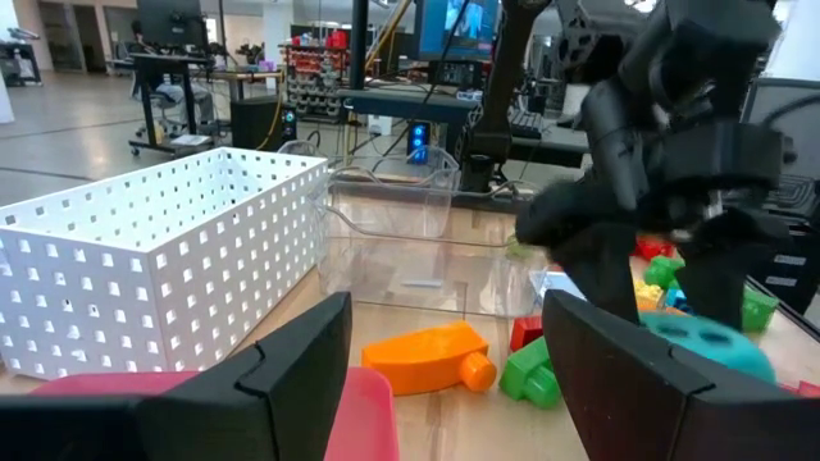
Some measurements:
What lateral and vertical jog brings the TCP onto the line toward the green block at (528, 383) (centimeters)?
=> 7.6 centimeters right; 15.6 centimeters down.
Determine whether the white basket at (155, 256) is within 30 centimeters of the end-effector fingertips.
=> Yes.
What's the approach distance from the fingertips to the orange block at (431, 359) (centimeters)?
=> 16.7 centimeters.
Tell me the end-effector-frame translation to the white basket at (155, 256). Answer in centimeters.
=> 16.8 centimeters left; 4.3 centimeters down; 13.4 centimeters forward.
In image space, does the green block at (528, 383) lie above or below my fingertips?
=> Below.
